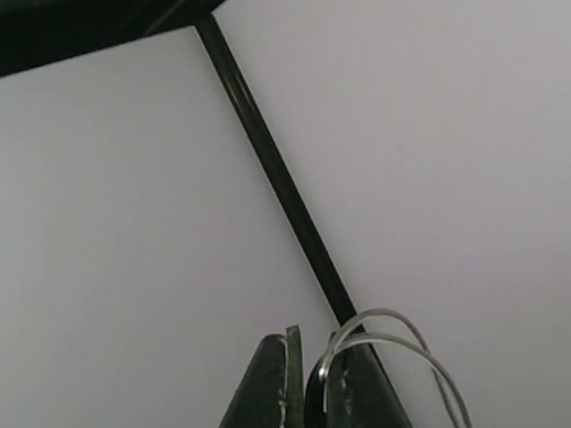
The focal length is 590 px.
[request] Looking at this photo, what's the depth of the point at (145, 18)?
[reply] Looks like 454.9 centimeters.
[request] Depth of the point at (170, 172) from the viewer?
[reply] 98.8 centimeters or so.
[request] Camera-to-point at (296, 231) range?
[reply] I'd estimate 111.4 centimeters.
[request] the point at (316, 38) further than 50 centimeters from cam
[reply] Yes.
